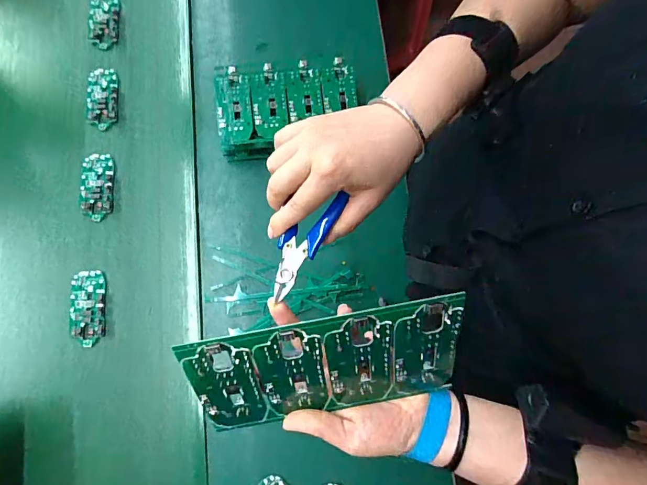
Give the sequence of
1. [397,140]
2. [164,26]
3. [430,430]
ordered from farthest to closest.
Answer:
[164,26] > [430,430] > [397,140]

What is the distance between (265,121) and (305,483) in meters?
0.47

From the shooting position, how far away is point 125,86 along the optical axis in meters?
0.60

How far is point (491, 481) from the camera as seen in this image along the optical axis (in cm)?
31.8

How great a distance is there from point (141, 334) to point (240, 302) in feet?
0.46

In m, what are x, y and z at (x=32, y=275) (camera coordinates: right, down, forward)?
(-0.402, 0.045, 0.532)

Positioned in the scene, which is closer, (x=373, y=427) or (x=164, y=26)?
(x=373, y=427)

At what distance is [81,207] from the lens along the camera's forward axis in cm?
55.1

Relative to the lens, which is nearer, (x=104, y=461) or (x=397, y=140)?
(x=397, y=140)

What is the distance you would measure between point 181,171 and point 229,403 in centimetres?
38.8

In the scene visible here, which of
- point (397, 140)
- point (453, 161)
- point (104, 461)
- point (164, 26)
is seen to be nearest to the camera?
point (397, 140)

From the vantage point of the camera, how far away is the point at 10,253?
533 millimetres

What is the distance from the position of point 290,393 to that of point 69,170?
19.12 inches

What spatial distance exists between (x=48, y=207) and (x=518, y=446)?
62.3 centimetres

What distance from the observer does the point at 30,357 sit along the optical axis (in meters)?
0.51

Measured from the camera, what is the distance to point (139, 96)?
0.60 m

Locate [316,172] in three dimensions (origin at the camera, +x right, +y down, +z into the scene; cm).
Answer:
(-0.5, -5.1, 29.1)

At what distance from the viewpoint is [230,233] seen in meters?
0.56

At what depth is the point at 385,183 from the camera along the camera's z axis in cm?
30.7

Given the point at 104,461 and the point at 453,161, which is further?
the point at 104,461

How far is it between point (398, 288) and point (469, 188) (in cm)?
21.5

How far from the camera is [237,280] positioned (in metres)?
0.54

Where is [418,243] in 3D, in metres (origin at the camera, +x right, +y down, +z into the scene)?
(0.099, 0.001, 0.431)
